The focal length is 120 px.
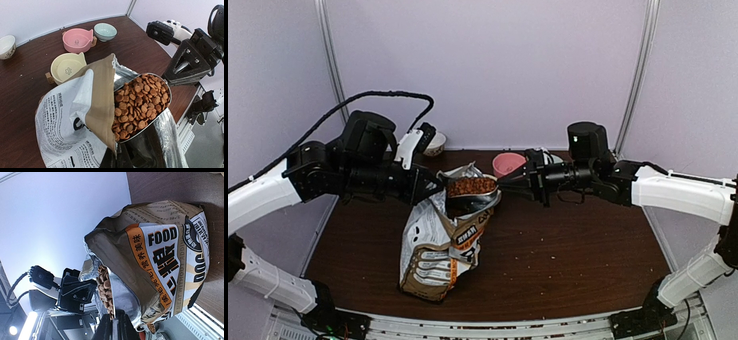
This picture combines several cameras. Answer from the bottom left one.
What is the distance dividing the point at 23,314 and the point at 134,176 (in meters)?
3.073

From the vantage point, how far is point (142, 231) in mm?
146

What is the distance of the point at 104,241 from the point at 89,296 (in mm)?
148

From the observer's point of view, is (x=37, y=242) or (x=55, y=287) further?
(x=37, y=242)

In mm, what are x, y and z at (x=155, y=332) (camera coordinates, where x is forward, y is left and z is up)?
(550, -238, -443)

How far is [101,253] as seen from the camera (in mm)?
120

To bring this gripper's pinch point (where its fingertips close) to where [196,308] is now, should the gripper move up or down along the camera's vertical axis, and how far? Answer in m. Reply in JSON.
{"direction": "down", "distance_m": 0.118}

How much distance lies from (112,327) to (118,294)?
2.7 centimetres

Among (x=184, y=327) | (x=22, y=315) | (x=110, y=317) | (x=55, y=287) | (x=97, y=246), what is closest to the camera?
(x=110, y=317)

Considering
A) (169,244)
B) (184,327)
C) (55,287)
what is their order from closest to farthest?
(169,244) < (55,287) < (184,327)

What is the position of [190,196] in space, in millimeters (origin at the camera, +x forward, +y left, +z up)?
(248, -206, 157)

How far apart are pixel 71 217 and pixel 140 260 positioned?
0.588 m

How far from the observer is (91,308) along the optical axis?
79.0 centimetres

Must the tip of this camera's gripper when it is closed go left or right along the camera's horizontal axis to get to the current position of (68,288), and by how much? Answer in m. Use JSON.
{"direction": "left", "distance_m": 0.089}

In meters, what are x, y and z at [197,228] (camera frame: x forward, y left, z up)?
(0.180, -0.157, 0.050)

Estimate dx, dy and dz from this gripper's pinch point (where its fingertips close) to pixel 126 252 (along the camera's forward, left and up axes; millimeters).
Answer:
(49, -13, 58)

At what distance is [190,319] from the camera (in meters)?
0.320

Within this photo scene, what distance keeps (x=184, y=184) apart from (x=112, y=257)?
0.312 meters

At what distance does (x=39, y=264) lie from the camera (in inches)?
25.15

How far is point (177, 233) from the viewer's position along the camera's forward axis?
16.6cm

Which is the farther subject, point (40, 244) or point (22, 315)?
point (22, 315)

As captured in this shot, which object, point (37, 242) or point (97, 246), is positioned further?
point (37, 242)

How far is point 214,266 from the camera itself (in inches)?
8.71

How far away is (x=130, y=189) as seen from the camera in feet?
1.937

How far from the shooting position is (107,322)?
3.00 inches

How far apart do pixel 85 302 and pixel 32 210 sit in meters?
0.637

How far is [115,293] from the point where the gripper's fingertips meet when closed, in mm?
24
